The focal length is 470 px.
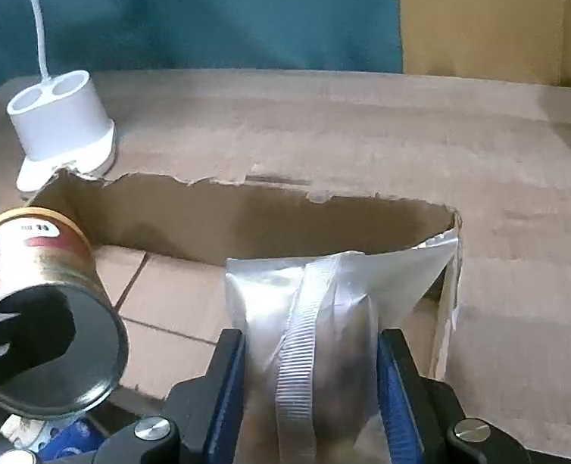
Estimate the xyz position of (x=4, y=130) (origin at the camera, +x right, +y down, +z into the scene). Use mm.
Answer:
(-361, -126, 508)

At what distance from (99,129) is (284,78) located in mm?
200

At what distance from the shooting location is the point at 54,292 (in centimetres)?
12.6

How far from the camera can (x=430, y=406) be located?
0.283 ft

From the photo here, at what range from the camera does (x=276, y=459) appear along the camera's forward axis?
0.115 m

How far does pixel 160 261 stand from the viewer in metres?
0.307

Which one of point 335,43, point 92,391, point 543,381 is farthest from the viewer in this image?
point 335,43

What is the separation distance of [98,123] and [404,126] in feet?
0.936

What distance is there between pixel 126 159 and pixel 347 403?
359 mm

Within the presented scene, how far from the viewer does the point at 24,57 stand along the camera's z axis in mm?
586

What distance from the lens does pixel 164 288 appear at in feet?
0.955

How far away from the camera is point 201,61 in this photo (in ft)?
1.700

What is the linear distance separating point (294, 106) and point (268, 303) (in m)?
0.341

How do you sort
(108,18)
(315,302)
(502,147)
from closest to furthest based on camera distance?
1. (315,302)
2. (502,147)
3. (108,18)

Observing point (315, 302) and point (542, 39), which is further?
point (542, 39)

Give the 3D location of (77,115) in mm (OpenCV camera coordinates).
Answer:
(-195, -107, 395)

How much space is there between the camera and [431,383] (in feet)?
0.315

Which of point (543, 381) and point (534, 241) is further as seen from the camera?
point (534, 241)

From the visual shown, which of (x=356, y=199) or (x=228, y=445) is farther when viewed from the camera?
(x=356, y=199)

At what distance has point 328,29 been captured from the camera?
0.441 m

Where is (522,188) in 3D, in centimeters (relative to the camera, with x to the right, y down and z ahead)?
(17.2, -3.1, 30.8)

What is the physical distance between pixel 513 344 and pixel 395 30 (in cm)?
32.7

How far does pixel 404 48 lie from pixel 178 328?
1.125 feet
